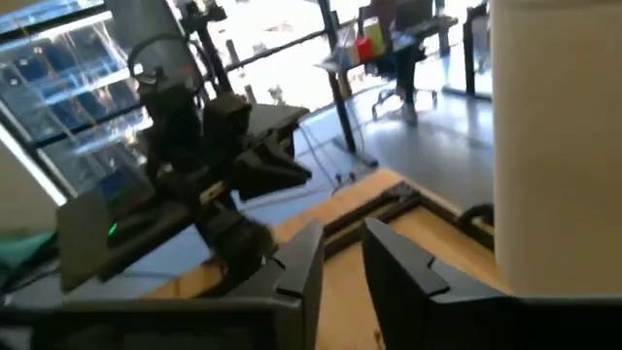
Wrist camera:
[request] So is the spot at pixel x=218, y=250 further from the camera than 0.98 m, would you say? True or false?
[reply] false
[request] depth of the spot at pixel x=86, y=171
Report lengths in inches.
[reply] Roughly 120.2 in from the viewpoint.
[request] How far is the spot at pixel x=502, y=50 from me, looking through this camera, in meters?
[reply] 0.182 m from the camera.
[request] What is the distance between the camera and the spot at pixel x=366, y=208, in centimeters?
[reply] Depth: 68.9 cm.
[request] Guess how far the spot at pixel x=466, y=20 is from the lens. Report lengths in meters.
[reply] It's about 2.546 m away.
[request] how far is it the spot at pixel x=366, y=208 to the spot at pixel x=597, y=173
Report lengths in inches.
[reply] They're about 20.9 in apart.
